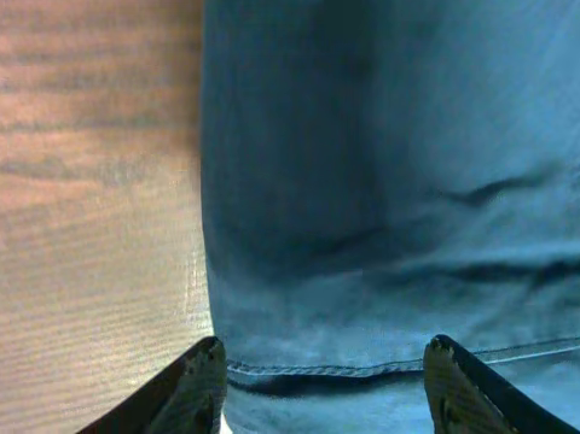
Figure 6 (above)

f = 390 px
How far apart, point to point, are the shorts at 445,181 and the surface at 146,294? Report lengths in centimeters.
13.3
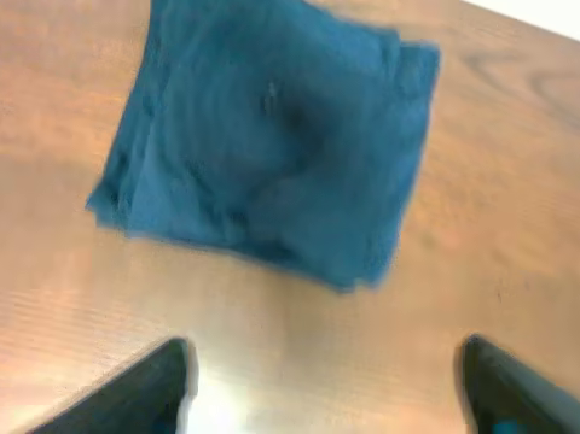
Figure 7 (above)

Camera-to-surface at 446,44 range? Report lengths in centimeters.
47.7
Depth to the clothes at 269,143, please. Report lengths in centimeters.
32.2
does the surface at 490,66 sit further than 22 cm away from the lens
Yes.
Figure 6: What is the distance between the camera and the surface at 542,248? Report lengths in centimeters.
17.1
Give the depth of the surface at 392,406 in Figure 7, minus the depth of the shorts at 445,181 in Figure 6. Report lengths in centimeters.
20.1
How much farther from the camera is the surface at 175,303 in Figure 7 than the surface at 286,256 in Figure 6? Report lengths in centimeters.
20.0
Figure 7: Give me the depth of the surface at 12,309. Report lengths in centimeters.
34.7
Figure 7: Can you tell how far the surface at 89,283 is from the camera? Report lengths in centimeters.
35.9
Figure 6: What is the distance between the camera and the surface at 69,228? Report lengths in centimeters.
16.0
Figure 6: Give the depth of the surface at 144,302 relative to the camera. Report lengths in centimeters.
16.7
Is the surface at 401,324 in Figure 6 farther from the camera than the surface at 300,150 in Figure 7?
No.
